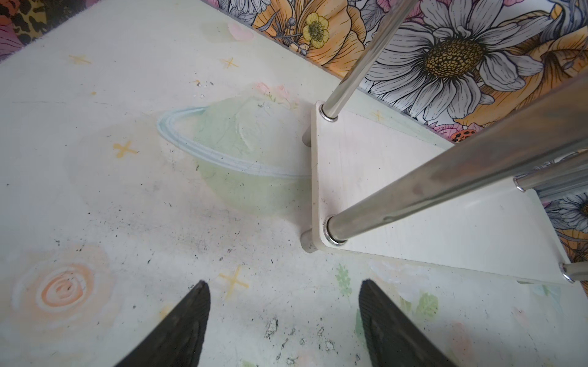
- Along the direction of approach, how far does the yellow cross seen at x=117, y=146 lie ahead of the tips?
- Approx. 16.5 cm
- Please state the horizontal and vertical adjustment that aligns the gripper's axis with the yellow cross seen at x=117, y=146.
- Left by 19.0 cm, then up by 1.2 cm
